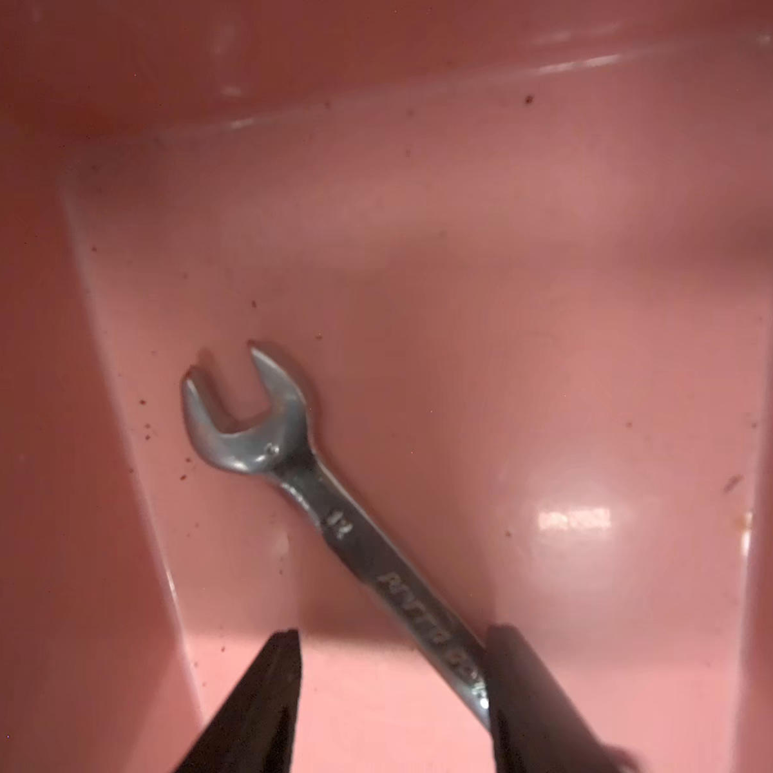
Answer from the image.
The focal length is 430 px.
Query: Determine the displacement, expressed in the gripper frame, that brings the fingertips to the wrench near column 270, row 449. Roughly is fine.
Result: 27 millimetres to the left / 36 millimetres up / 15 millimetres forward
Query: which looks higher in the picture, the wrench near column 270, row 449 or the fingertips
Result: the wrench near column 270, row 449
